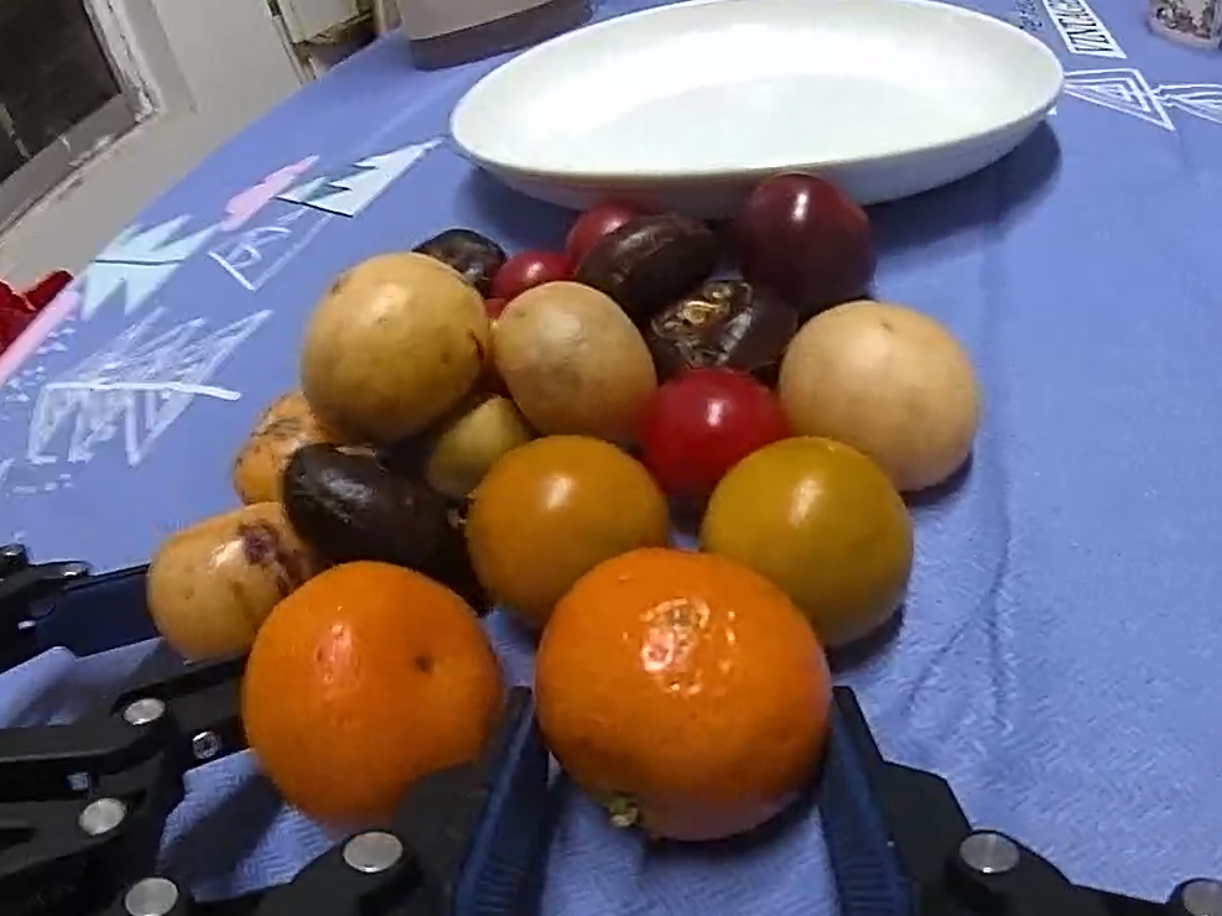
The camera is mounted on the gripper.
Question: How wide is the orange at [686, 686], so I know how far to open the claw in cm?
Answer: Best guess: 4.1 centimeters.

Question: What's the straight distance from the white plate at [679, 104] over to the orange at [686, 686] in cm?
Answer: It's about 31.8 centimeters.

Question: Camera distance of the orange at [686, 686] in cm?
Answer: I'd say 9.5 centimeters.

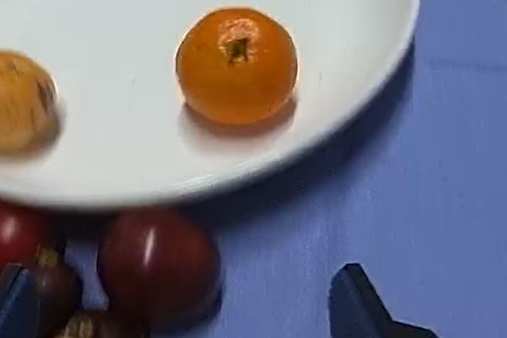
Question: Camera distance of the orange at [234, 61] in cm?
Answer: I'd say 21.1 centimeters.

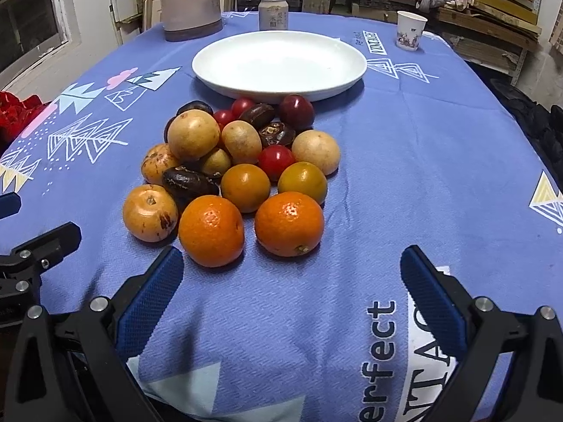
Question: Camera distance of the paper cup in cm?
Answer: I'd say 47.4 centimeters.

